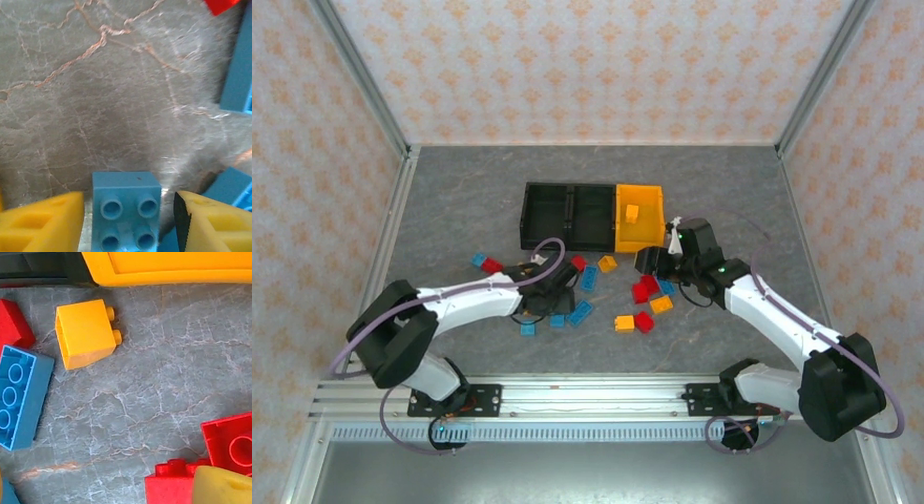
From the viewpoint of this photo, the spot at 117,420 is 0.225 meters away.
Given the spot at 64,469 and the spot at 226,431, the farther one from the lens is the spot at 64,469.
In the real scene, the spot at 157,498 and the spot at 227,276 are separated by 0.107 meters, point to point.
